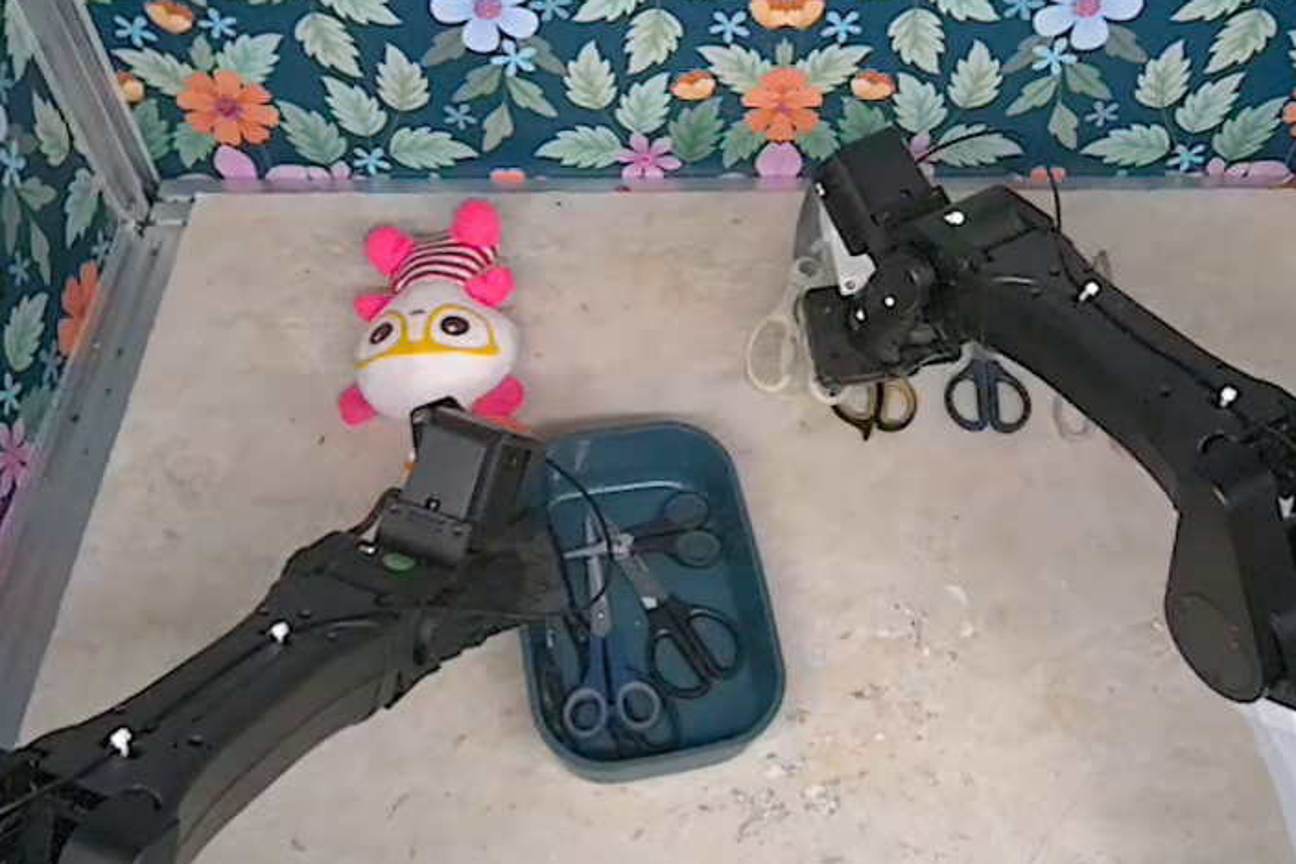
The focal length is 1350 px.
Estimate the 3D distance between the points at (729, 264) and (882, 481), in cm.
25.3
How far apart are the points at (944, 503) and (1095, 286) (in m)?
0.38
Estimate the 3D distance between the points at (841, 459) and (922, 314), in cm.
30.8
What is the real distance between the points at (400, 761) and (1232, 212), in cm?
85.5
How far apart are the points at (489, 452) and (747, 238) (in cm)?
51.8
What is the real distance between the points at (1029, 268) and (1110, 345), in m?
0.07
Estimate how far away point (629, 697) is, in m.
0.91
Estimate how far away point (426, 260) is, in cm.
109.5
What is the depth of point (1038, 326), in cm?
70.1
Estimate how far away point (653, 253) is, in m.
1.19
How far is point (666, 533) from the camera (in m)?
0.98
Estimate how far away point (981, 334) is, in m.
0.73
